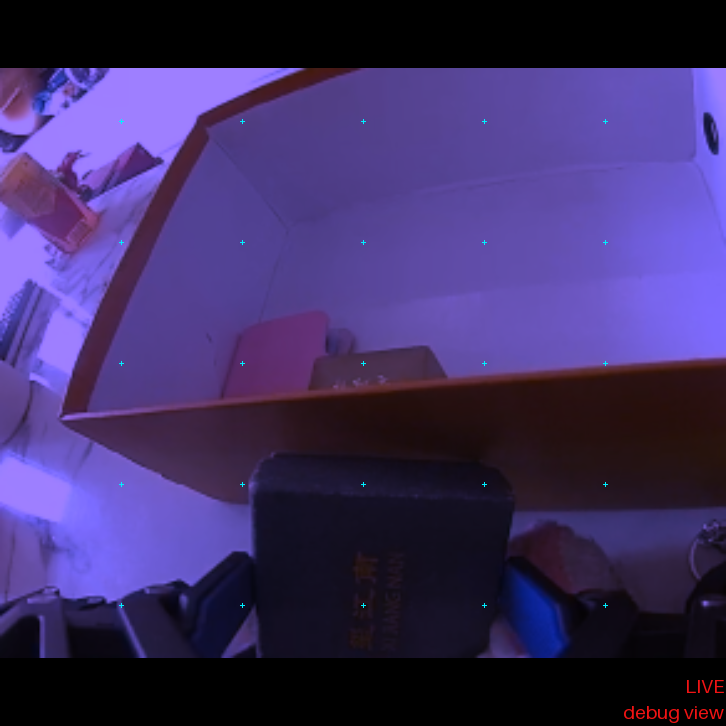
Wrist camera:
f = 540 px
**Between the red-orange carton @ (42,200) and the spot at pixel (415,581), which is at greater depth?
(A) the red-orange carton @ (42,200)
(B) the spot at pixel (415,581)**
(A) the red-orange carton @ (42,200)

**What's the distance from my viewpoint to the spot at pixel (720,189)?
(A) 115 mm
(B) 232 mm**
(B) 232 mm

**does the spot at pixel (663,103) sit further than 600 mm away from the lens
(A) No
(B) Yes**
(A) No

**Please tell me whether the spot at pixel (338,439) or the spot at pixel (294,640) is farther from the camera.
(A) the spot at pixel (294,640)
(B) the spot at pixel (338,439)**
(B) the spot at pixel (338,439)

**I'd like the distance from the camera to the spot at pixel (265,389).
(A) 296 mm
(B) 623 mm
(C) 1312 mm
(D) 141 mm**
(A) 296 mm

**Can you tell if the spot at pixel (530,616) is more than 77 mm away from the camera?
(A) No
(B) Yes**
(B) Yes

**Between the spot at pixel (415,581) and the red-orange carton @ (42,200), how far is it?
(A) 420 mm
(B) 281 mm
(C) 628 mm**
(C) 628 mm

